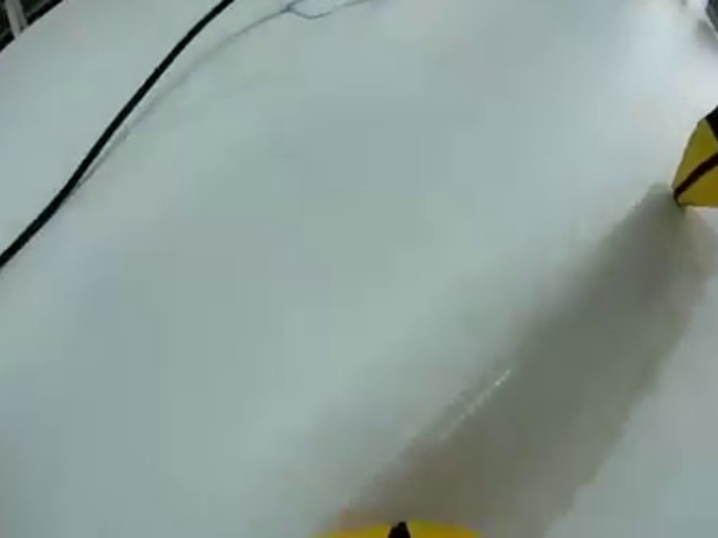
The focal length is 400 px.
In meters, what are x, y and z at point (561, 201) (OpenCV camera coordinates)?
(0.107, -0.040, 0.192)

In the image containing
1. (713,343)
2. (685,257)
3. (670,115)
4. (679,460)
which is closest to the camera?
(679,460)

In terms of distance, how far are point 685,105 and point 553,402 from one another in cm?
31.2

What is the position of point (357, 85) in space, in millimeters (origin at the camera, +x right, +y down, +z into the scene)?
(-4, -117, 232)

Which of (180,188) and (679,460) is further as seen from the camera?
(180,188)

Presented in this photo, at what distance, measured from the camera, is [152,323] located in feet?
0.563

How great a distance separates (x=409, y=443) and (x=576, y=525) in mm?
85

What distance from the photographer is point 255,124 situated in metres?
0.221

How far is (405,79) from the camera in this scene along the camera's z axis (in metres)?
0.234

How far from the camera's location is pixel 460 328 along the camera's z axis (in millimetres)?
164

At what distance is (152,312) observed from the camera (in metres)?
0.174

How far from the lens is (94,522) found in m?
0.130

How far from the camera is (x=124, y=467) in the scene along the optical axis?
143mm

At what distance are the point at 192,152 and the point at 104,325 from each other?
0.108m

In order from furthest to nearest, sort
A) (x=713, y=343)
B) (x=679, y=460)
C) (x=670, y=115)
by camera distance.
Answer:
(x=670, y=115)
(x=713, y=343)
(x=679, y=460)

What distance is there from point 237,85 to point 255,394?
0.201 metres

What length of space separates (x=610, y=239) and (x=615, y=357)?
66 millimetres

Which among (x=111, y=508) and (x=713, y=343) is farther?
(x=713, y=343)

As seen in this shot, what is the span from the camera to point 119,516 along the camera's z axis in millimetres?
132

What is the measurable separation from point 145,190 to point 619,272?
0.266 meters

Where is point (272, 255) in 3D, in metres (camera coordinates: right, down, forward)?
(-0.040, -0.007, 0.182)

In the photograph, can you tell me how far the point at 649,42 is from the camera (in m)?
0.292

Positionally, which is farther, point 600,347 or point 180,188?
point 180,188
